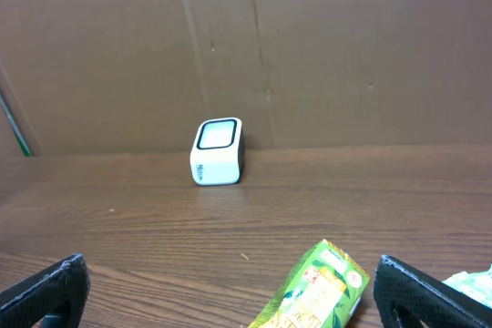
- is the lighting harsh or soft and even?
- soft and fairly even
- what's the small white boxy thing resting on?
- it's resting on the brown wood-grain surface.
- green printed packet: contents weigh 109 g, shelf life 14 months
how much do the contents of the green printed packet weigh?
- 109 g
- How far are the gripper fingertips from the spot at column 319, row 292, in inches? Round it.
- 7 inches.
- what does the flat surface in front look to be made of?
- wood or wood-look laminate
